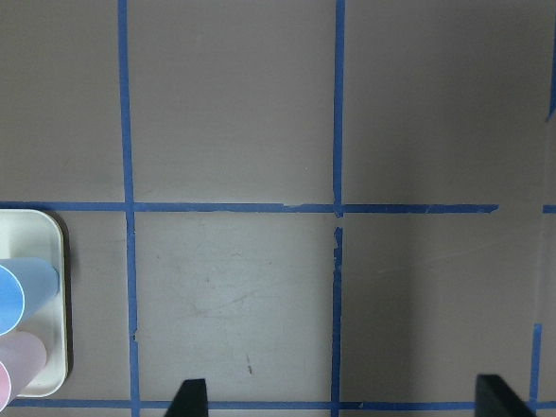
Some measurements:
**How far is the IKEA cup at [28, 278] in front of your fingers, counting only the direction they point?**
Looks like 28.6 centimeters.

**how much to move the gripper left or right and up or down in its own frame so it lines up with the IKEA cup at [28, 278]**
To center the IKEA cup at [28, 278] on the tool axis, the gripper moves 29.9 centimeters left and 2.6 centimeters down.

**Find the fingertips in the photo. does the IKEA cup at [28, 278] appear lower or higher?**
The IKEA cup at [28, 278] is higher in the photo.

